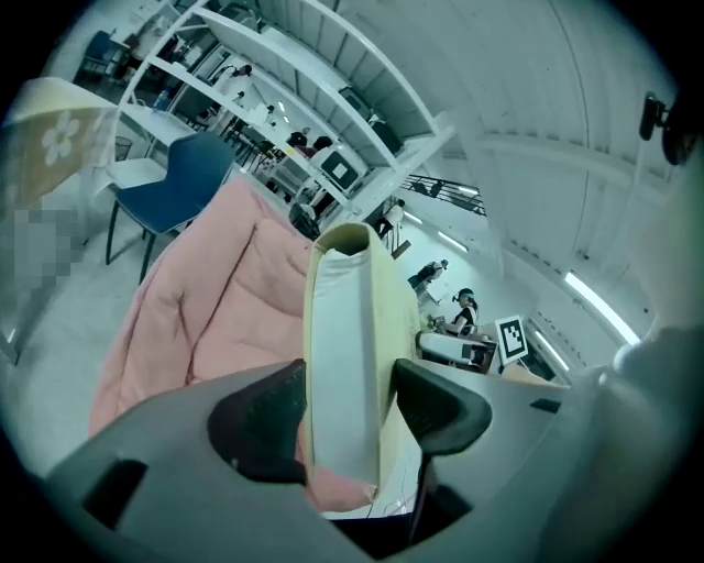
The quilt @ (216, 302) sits 34.3 centimeters from the camera.
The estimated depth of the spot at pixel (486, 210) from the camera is 202.0 centimeters.
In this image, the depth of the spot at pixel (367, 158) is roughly 129.9 centimeters.
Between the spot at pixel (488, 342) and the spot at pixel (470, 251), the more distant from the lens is the spot at pixel (470, 251).
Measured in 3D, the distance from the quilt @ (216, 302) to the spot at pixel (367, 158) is 155.6 centimeters.
